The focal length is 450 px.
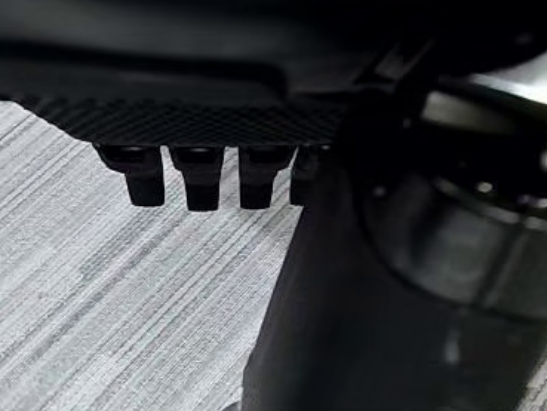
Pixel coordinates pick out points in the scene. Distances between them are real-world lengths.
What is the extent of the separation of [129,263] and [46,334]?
0.15m

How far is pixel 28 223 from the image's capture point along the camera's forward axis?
66.3cm

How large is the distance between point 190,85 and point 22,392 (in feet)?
2.10

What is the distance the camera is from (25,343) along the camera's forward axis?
1.885ft

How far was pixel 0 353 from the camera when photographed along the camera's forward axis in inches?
22.36

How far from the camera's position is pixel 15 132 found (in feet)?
2.44

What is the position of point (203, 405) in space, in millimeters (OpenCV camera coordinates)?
(-89, 256, 542)

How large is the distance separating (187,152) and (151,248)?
0.54m

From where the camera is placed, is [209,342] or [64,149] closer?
[209,342]

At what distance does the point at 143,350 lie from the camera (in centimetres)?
57.3

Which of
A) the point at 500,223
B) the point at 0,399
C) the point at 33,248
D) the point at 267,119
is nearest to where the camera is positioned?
the point at 500,223

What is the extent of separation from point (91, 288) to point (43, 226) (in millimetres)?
134

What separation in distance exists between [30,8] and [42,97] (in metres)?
0.02

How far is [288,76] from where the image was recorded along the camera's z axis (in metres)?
0.06

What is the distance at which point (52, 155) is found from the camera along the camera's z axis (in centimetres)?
72.3

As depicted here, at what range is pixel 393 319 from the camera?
0.05 meters

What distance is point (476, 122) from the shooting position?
0.182 feet

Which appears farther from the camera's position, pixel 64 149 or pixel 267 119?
pixel 64 149

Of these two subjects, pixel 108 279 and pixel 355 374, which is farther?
pixel 108 279

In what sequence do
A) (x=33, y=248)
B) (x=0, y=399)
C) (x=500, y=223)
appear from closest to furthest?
1. (x=500, y=223)
2. (x=0, y=399)
3. (x=33, y=248)

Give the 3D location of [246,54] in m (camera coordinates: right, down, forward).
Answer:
(-0.003, -0.017, 0.054)

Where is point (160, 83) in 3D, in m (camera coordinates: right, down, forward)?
(-0.015, -0.015, 0.058)

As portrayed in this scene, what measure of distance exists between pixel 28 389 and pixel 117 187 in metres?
0.32
